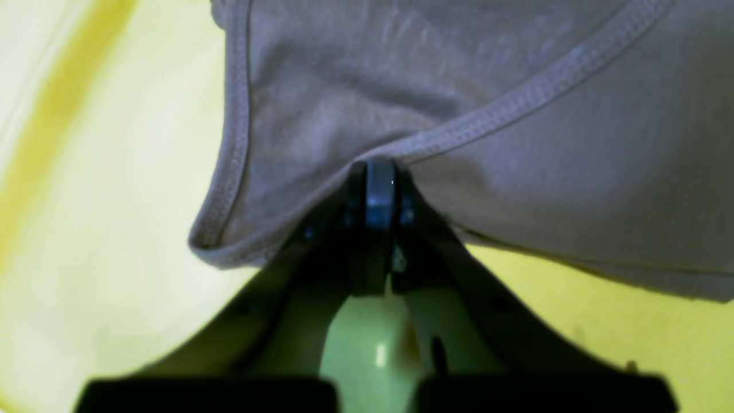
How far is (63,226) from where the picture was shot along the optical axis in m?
0.129

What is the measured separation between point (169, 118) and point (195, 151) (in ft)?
0.061

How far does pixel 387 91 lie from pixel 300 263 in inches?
3.45

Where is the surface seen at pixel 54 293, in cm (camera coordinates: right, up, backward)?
(-13.2, -3.5, -12.6)

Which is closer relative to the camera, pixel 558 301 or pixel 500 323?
pixel 500 323

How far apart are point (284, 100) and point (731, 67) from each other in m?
0.177

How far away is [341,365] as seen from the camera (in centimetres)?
11.5

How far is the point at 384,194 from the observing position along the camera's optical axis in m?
0.096

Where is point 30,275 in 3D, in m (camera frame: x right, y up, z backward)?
(-0.143, -0.027, -0.127)

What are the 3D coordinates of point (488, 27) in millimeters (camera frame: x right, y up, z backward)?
(48, 76, -130)

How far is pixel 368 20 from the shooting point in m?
0.130

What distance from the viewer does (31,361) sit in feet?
0.404

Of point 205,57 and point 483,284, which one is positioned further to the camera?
point 205,57

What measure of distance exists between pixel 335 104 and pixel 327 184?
0.035 m

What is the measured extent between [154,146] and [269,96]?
53 mm

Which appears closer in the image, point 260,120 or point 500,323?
point 500,323

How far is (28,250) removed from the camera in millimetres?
128

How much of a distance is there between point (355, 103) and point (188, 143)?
0.072 meters

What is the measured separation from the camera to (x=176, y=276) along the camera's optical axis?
0.414 ft

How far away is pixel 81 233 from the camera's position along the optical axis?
129 mm

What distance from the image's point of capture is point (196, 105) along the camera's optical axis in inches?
5.20
